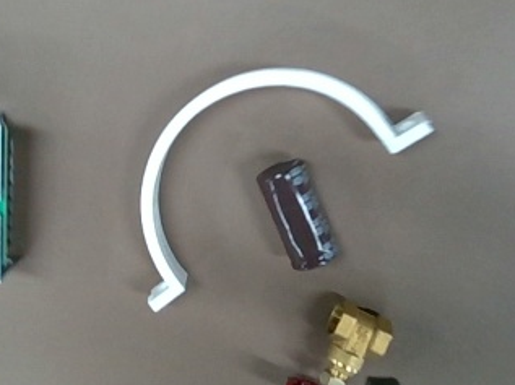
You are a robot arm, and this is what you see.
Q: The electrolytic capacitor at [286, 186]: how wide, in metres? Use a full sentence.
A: To grasp the electrolytic capacitor at [286, 186], the gripper must open about 0.028 m.
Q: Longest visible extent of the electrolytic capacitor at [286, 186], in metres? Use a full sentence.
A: The object referred to as the electrolytic capacitor at [286, 186] is roughly 0.065 m long.
